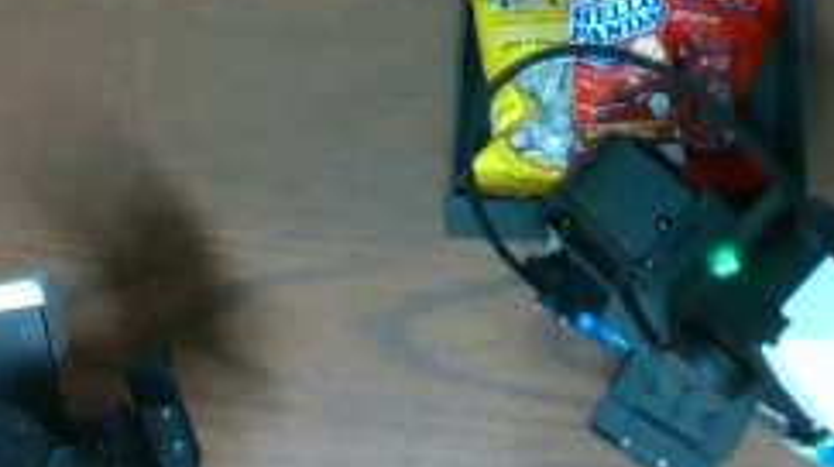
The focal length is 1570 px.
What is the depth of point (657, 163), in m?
0.672
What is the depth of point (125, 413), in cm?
70.4
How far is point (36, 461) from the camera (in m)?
0.597
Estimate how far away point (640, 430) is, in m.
0.782
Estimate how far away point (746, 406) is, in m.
0.764
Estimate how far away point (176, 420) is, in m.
0.729
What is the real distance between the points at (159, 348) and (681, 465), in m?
0.264
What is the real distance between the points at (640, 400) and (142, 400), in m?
0.238
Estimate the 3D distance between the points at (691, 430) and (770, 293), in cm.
19.6
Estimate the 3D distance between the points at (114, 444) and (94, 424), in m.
0.015
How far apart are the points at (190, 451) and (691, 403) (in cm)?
24.2
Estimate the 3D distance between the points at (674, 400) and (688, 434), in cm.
1.7
